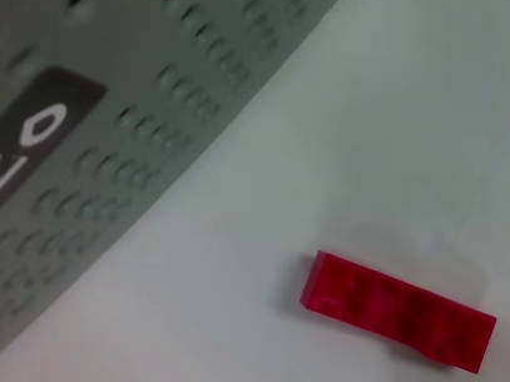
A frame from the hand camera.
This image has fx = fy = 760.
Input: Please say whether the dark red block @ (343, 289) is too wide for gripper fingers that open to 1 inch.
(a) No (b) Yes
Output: a
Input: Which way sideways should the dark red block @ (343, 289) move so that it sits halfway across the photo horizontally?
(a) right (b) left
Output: b
